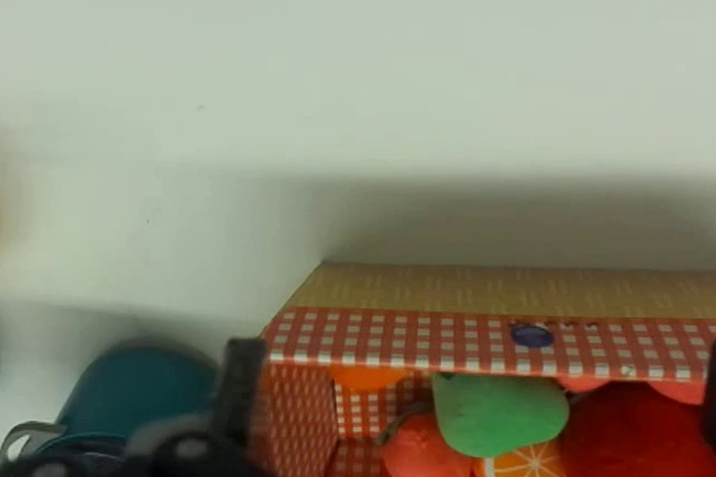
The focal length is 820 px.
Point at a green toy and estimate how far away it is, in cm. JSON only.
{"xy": [501, 413], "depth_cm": 40.2}
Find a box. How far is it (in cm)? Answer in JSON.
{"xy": [580, 327], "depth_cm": 36.9}
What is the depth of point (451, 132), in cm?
39.2
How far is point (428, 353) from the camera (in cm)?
35.3
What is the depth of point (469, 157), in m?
0.399
